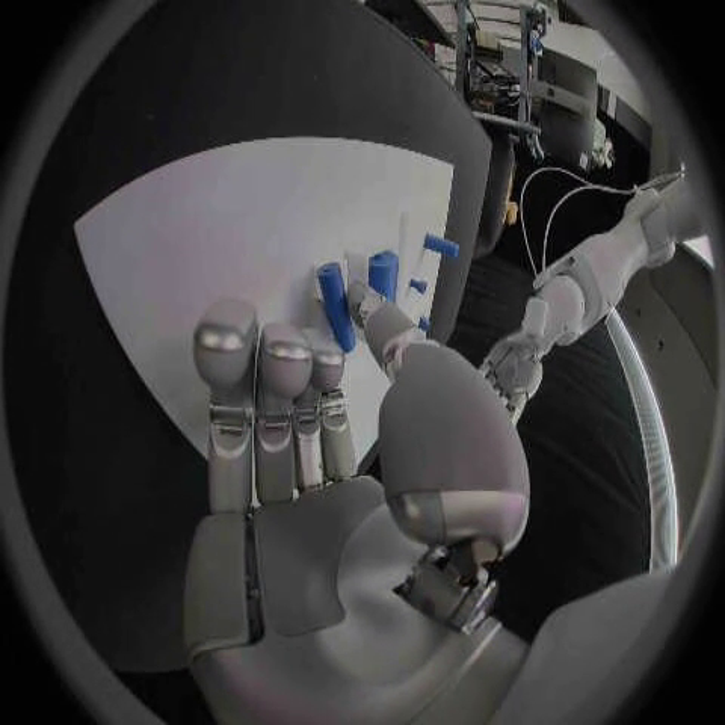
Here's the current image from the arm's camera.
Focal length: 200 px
Guess how far the blue cylinder at (x=334, y=304) is from the lens. Answer in a sentence. The camera is separated from the blue cylinder at (x=334, y=304) by 12.9 cm.
